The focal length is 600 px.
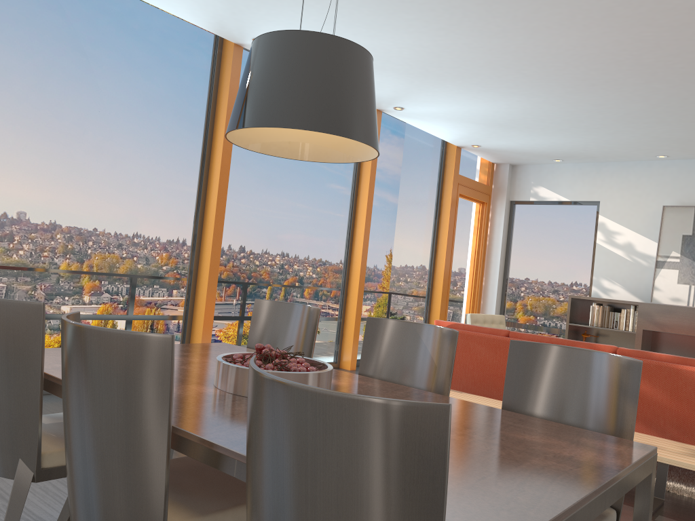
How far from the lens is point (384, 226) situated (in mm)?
7836

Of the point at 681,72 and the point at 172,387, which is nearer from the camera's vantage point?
the point at 172,387

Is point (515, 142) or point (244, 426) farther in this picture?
point (515, 142)

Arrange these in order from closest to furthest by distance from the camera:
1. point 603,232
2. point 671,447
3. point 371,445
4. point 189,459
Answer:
1. point 371,445
2. point 189,459
3. point 671,447
4. point 603,232

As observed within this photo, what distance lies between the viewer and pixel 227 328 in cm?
593

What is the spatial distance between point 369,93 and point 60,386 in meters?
1.45

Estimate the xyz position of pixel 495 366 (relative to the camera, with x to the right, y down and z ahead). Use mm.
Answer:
(1102, 832, 4492)

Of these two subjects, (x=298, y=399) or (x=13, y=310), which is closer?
(x=298, y=399)

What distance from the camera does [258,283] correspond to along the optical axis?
20.4 ft

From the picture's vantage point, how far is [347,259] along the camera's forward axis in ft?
23.8

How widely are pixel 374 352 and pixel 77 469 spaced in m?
1.46

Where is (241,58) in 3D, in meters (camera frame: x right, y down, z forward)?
(-0.98, -1.83, 5.61)

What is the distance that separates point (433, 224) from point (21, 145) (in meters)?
5.71

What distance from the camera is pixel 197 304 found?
18.2 ft

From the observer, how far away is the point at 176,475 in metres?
1.86

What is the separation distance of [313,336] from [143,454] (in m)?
1.57

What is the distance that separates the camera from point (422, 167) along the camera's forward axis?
27.7ft

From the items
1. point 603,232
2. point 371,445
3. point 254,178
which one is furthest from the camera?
point 603,232

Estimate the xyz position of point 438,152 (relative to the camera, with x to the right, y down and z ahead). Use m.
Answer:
(1.33, -1.50, 8.75)

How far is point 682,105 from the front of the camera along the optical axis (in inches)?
235

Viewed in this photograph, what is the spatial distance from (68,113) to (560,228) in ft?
23.4

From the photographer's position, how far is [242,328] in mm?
6075

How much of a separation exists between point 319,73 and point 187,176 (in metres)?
3.74
